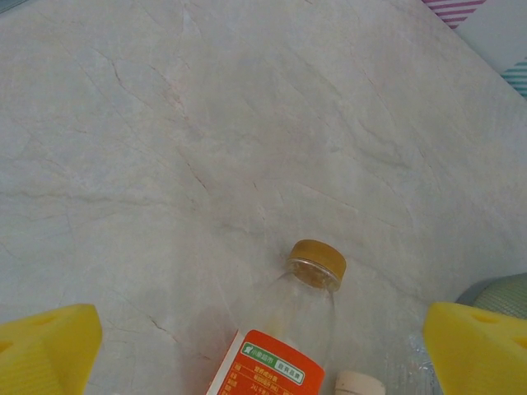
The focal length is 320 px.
Operator: Reading the photo row by row from the bottom, which of the brownish cap at [315, 251] or the white cap at [352, 383] would you reach first?
Robot: the white cap
Operator: Dragging the white cap at [352, 383] to the right in the image: away from the centre or toward the centre?
Robot: away from the centre
